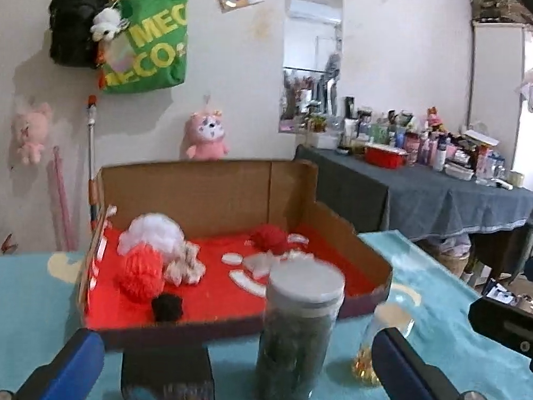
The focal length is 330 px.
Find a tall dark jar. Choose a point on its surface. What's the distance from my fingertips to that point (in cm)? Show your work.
Where the fingertips would meet: pixel (236, 322), depth ≈ 13.1 cm
Tall dark jar: pixel (299, 342), depth ≈ 22.4 cm
Forward = object depth − fingertip depth = 22.4 − 13.1 = 9.3 cm
Right of the fingertips ≈ 4.5 cm
Down from the fingertips ≈ 4.1 cm
Straight-line distance = √(forward² + right² + down²) = √(9.3² + 4.5² + 4.1²) = 11.1 cm
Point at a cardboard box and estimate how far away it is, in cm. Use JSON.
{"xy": [368, 270], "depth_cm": 40.8}
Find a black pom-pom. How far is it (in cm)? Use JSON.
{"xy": [167, 307], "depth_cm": 34.2}
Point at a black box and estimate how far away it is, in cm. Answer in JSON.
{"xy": [167, 390], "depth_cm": 20.8}
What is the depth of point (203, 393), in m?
0.217
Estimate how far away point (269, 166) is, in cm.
54.0
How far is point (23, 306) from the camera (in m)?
0.360
